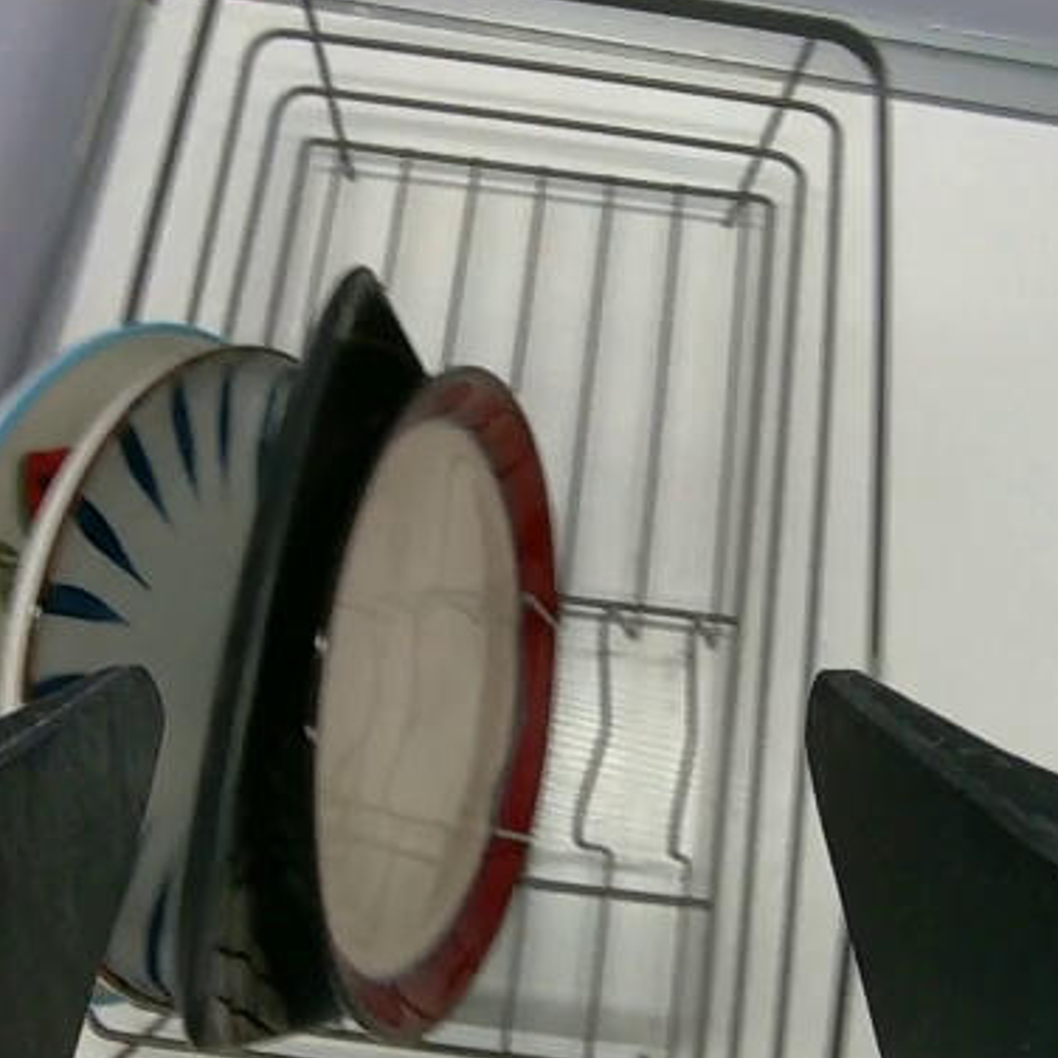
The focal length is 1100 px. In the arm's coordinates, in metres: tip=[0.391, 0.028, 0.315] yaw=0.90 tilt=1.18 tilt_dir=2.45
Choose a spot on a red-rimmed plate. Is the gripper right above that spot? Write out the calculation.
Red-rimmed plate: pixel (437, 631)
Going straight down, the gripper lands at: (477, 820)
Gap right in the image ~ -0.014 m
Gap up in the image ~ 0.055 m
Image right, in the arm's axes = (cos(yaw), sin(yaw)) = (cos(0.90), sin(0.90)) = (0.622, 0.783)
Image up, in the arm's axes = (-sin(yaw), cos(yaw)) = (-0.783, 0.622)
Move = gap right * image right + gap up * image up = -0.014 * (0.622, 0.783) + 0.055 * (-0.783, 0.622) = (-0.052, 0.023) m
Goal = tip + move = (0.391, 0.028) + (-0.052, 0.023) = (0.339, 0.051) m
Distance to move = sqrt((-0.052)**2 + 0.023**2) = 0.057 m
Lined up (within 0.02 m)? 0.057 >= 0.02, so no
